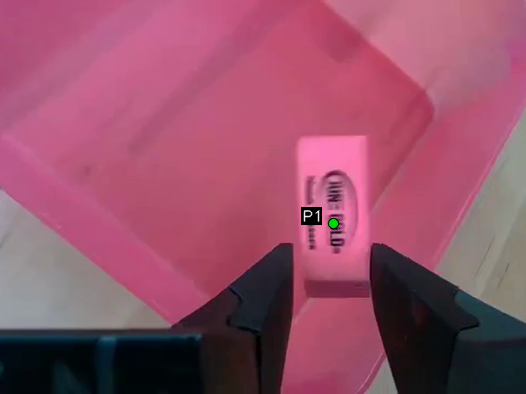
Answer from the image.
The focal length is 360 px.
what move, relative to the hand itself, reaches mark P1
0.002 meters left, 0.016 meters up, 0.007 meters back

